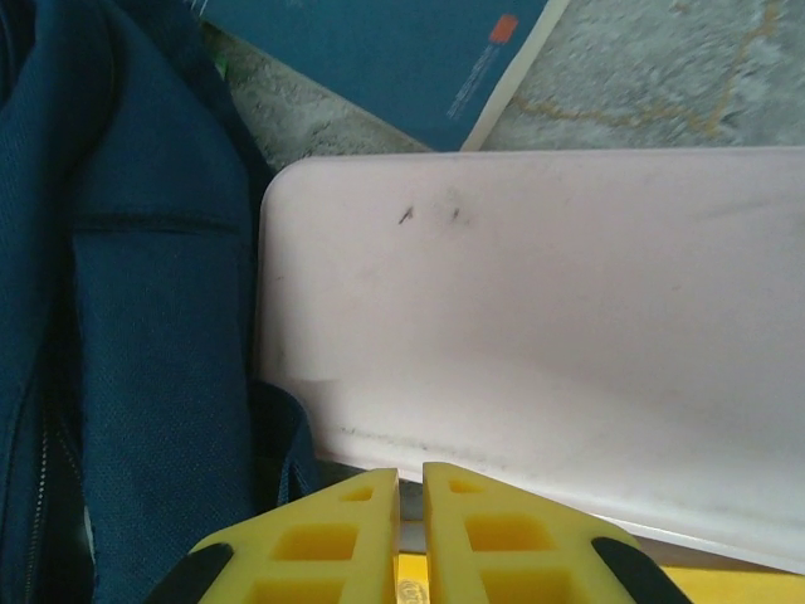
Would moving the gripper 0.05 m in its pointing direction leave it still before the navy book? True or false? -> True
Would moving the gripper 0.082 m in its pointing direction leave it still before the pink case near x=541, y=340? True or false? -> False
Quick one: in the hand's frame, is the navy book up or down from the tool line, and how far? -> Up by 0.073 m
You're looking through the wrist camera. How would you move to aim straight at the pink case? -> Right by 0.032 m and up by 0.013 m
